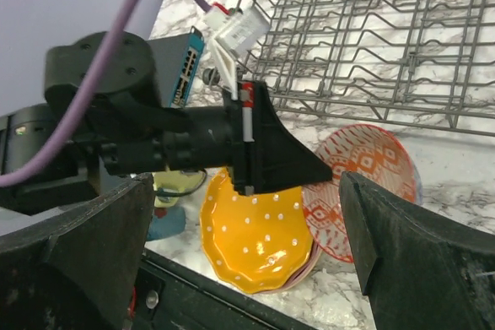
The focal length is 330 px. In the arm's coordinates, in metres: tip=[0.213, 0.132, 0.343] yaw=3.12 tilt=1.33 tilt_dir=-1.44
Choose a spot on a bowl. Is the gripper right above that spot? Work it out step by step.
Bowl: pixel (368, 169)
Going straight down, the gripper lands at: (403, 243)
Error right in the picture ~ 0.006 m (measured parallel to the ground, though from here the point appears left of the landing spot)
Error up in the picture ~ 0.056 m
Picture right, in the arm's axes = (cos(yaw), sin(yaw)) = (cos(3.12), sin(3.12)) = (-1.000, 0.022)
Picture up, in the arm's axes = (-sin(yaw), cos(yaw)) = (-0.022, -1.000)
Move = error right * picture right + error up * picture up = 0.006 * (-1.000, 0.022) + 0.056 * (-0.022, -1.000) = (-0.007, -0.056) m
New position = tip + move = (0.213, 0.132) + (-0.007, -0.056) = (0.206, 0.076) m
Distance to move = sqrt((-0.007)**2 + (-0.056)**2) = 0.056 m
Lined up (within 0.02 m)? 0.056 >= 0.02, so no
